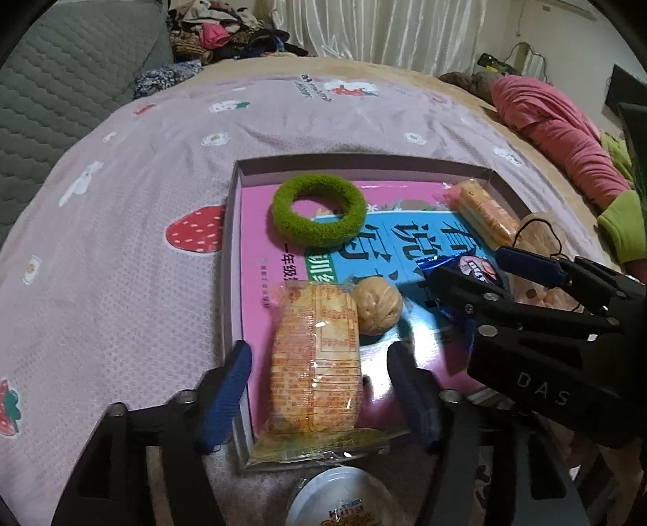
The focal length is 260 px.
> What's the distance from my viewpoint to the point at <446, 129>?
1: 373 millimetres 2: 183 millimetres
1
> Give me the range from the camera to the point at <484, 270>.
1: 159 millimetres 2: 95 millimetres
1
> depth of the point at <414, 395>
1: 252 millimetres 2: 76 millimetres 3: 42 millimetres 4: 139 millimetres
2
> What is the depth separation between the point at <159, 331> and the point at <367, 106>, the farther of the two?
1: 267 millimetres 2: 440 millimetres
1
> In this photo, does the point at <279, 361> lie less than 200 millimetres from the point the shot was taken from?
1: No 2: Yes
2
